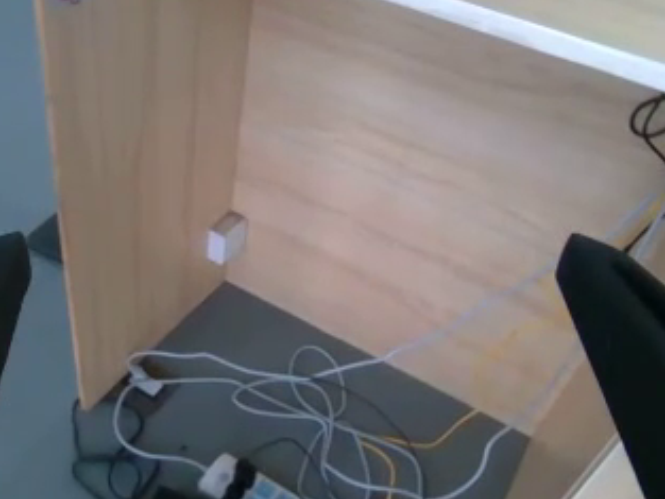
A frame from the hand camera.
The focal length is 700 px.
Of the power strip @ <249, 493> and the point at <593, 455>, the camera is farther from the power strip @ <249, 493>.
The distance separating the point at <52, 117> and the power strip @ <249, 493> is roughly six hundred ninety-six millimetres.
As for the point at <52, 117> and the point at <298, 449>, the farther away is the point at <298, 449>.
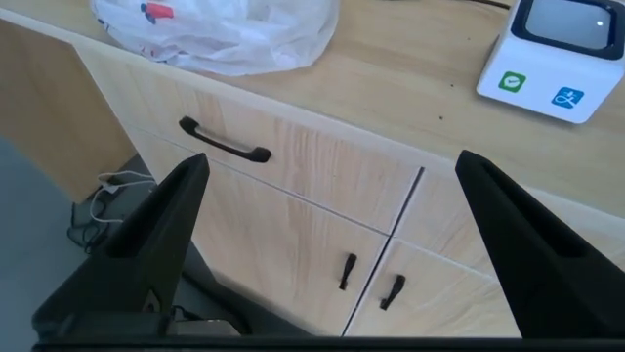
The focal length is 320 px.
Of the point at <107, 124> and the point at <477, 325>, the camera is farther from the point at <107, 124>.
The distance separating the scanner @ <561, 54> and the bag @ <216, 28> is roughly two hundred eighty-two millimetres.
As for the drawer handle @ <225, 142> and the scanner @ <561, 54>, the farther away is the drawer handle.
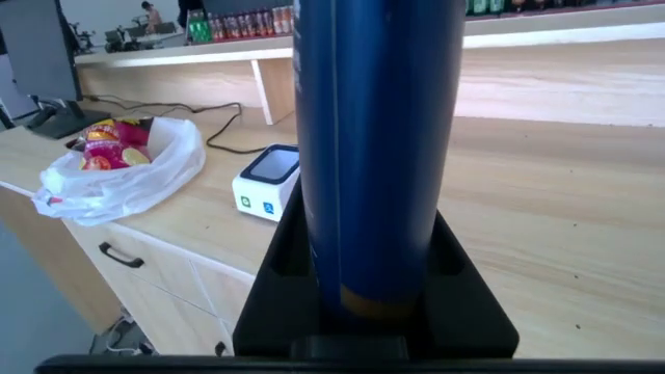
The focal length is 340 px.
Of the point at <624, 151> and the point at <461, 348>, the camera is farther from the point at <624, 151>.
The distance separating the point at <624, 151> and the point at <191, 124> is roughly seven hundred forty-six millimetres.
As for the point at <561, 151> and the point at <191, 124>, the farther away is the point at <191, 124>.
